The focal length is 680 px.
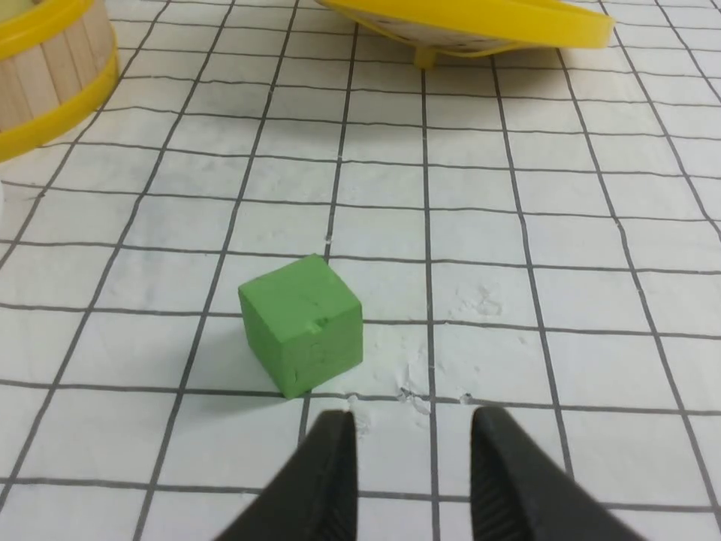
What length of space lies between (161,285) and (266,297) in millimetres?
78

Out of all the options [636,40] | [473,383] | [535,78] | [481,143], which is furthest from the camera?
[636,40]

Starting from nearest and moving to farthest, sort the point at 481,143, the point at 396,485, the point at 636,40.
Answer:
1. the point at 396,485
2. the point at 481,143
3. the point at 636,40

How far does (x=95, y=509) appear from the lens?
0.232 meters

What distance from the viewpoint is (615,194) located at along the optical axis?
36.3 cm

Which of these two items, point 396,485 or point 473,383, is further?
point 473,383

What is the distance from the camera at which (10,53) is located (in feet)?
1.144

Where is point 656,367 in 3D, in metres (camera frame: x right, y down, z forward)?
(0.122, 0.040, 0.277)

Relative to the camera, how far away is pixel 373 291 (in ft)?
1.012

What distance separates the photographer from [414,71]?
46.1 centimetres

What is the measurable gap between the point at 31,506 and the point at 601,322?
23.2 centimetres

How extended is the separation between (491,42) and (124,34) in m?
0.267

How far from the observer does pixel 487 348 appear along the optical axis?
0.284 m

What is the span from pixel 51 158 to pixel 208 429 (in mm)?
205

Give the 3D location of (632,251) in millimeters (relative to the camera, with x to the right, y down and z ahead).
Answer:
(133, -9, 329)

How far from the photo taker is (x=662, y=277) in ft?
1.039

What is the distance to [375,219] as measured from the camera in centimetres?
34.5

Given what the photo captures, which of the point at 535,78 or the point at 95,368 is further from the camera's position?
the point at 535,78

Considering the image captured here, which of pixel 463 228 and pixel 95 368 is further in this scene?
pixel 463 228

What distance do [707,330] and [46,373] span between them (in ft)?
0.904

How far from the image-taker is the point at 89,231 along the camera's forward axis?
0.336 metres

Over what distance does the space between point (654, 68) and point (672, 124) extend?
7.4 cm

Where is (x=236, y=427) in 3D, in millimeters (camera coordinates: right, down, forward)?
(-46, 59, 255)
